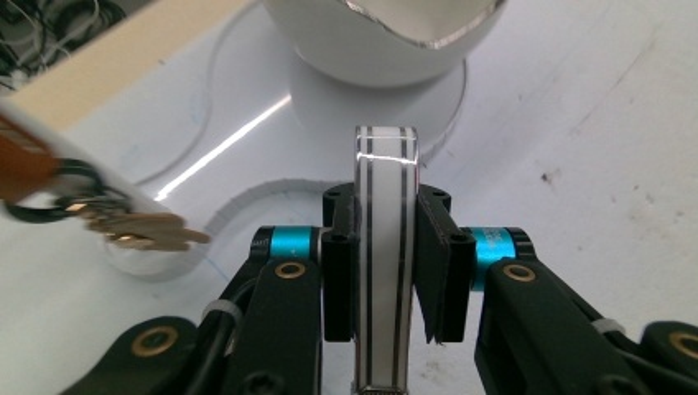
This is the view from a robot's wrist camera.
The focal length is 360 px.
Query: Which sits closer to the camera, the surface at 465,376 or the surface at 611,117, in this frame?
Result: surface at 465,376
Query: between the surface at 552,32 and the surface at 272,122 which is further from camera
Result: surface at 552,32
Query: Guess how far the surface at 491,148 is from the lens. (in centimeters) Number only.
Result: 22.0
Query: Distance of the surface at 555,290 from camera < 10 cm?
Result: Yes.
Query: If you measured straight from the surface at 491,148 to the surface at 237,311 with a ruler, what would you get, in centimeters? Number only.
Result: 19.5
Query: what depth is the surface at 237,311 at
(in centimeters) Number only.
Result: 6.6
